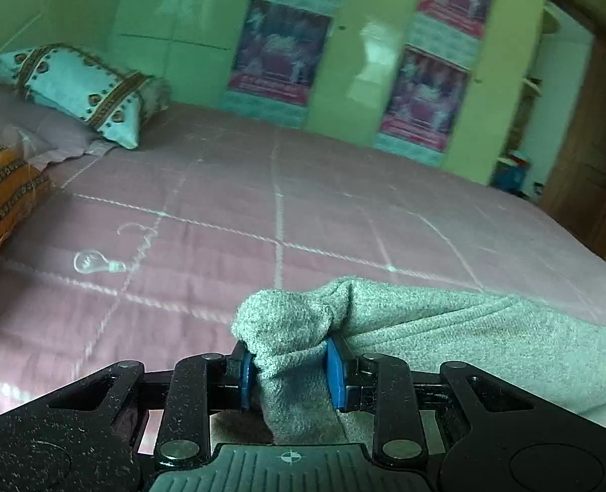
The actual distance between the spot at (x=416, y=97) and the spot at (x=15, y=205) is close to 1750 mm.
From the viewpoint of this photo, the spot at (x=15, y=205) is 296 mm away.
From the spot at (x=91, y=42) to the spot at (x=21, y=208) it is 1277 mm.
When the spot at (x=462, y=5) and the spot at (x=375, y=160) are compared by camera distance, the farther is the spot at (x=462, y=5).
The camera depth at the spot at (x=21, y=208) is 306 mm.
Straight-line distance, the spot at (x=419, y=42) to the spot at (x=462, y=5): 322 mm.
The spot at (x=419, y=42) is more remote from the camera than the spot at (x=91, y=42) by 376 mm.
From the viewpoint of this photo, the spot at (x=416, y=97) is 1678 mm away.
